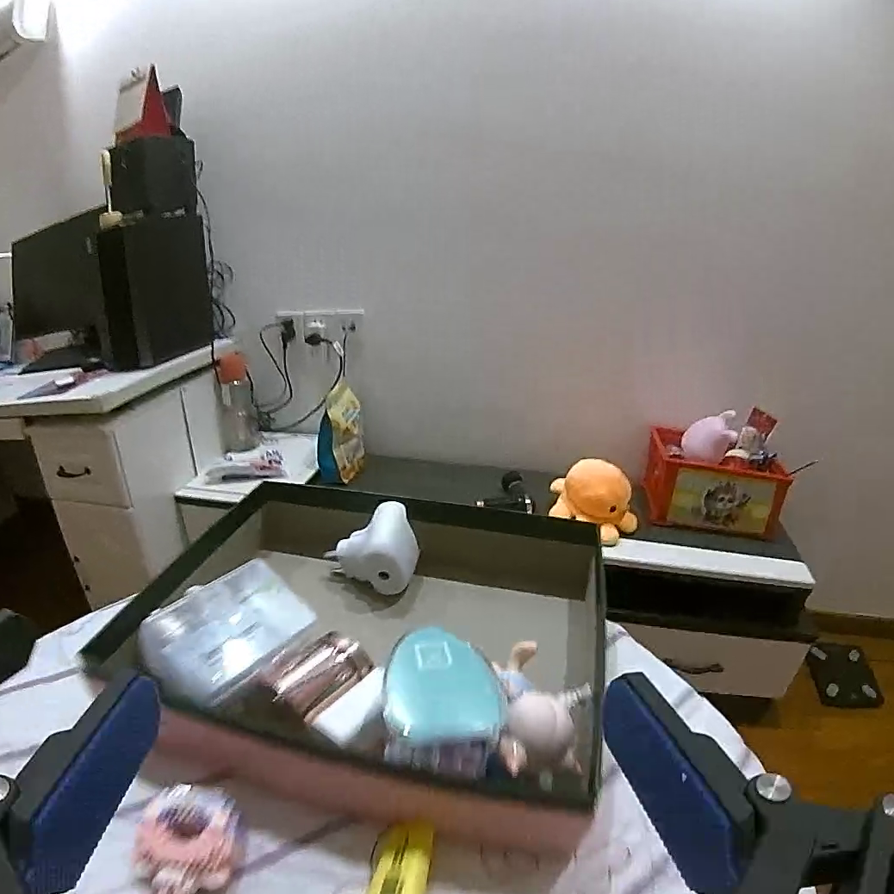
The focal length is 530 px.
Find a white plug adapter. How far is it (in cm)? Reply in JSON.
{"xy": [384, 549], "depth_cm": 36.9}
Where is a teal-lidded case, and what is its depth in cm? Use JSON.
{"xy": [444, 695], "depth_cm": 22.2}
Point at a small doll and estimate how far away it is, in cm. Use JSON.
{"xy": [539, 717], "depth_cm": 22.4}
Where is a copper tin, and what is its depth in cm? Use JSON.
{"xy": [319, 669], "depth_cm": 27.1}
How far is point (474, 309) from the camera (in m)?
1.164
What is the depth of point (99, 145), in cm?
118.2
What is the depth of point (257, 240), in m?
1.226
